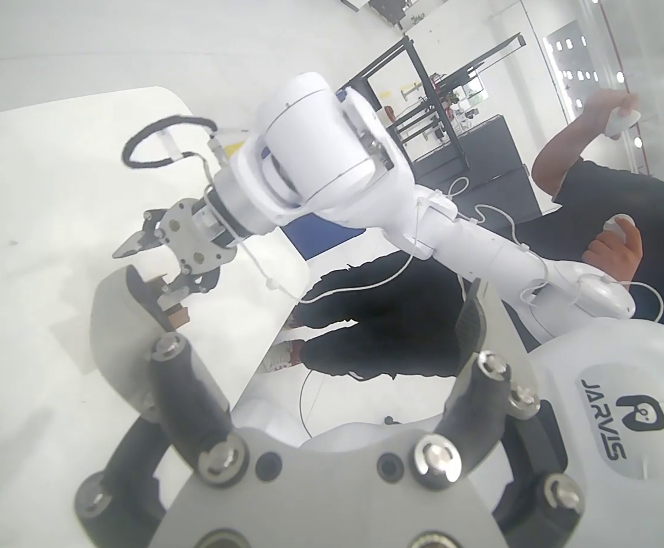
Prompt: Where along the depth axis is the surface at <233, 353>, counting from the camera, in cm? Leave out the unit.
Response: 56.7

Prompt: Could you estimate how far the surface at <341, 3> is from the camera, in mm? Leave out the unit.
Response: 5402

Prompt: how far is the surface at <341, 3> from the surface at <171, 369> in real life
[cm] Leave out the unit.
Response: 762.6

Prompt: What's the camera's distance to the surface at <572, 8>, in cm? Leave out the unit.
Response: 437.6

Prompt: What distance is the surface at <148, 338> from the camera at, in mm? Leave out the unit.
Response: 79

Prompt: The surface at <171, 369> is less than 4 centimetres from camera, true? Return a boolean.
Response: False

